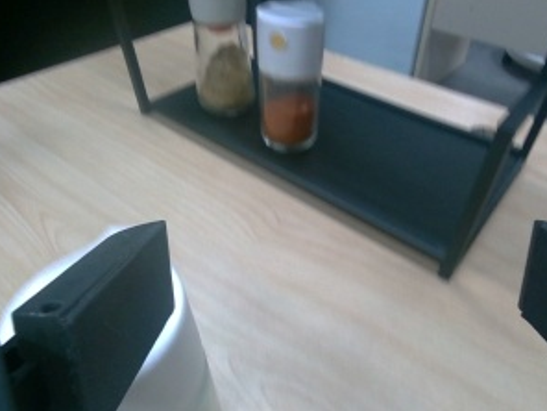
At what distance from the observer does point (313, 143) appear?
48.4 cm

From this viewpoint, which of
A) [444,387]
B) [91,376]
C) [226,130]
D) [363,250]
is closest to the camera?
[91,376]

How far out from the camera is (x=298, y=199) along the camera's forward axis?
0.42m

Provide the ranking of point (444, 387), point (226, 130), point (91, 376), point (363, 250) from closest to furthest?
1. point (91, 376)
2. point (444, 387)
3. point (363, 250)
4. point (226, 130)

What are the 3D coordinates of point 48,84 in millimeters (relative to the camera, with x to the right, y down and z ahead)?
(-343, -186, 654)

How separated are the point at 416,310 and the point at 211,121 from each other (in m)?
0.35

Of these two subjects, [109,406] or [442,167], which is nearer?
[109,406]

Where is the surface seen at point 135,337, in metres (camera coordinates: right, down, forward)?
(-0.027, 0.026, 0.082)

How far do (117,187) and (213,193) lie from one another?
0.11 metres

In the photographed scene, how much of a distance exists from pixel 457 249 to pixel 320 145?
0.22m

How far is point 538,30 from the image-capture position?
4.630 feet

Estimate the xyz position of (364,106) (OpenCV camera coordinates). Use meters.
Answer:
(0.129, -0.138, 0.554)

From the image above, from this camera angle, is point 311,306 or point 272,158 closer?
point 311,306

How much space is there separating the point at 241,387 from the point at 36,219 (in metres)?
0.28

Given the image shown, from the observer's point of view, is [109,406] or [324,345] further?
[324,345]

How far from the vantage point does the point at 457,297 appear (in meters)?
0.32

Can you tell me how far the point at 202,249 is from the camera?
0.38 meters

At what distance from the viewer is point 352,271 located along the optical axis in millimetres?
344

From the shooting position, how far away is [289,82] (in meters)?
0.42

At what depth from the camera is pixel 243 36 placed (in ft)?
1.63

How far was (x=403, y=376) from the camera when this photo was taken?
0.889 ft

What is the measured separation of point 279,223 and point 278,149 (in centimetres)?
11.5
